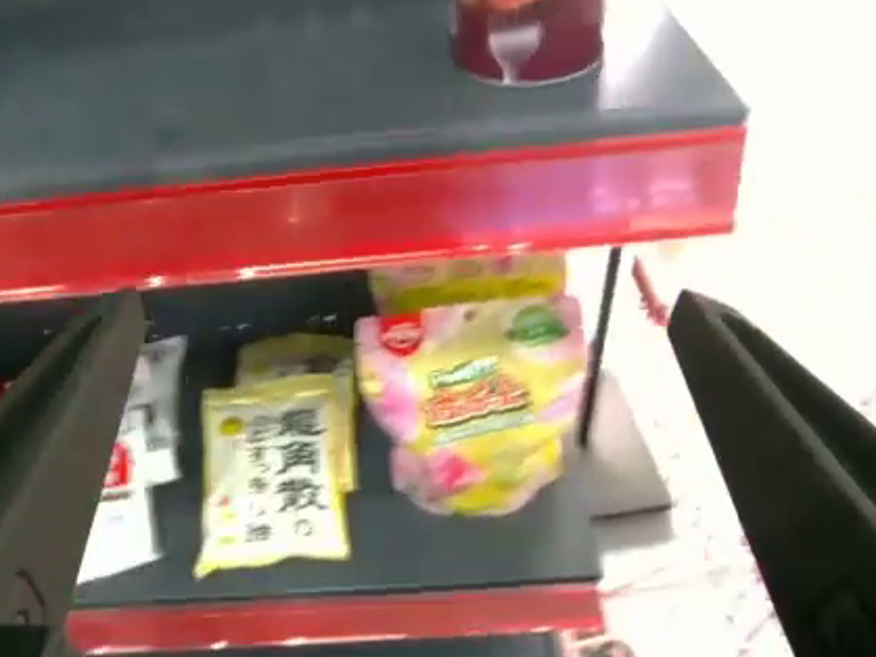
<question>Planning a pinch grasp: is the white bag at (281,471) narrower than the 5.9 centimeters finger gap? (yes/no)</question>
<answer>no</answer>
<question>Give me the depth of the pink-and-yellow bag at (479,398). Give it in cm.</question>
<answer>54</answer>
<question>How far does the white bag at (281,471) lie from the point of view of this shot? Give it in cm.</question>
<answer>64</answer>
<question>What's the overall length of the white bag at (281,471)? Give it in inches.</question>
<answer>7</answer>
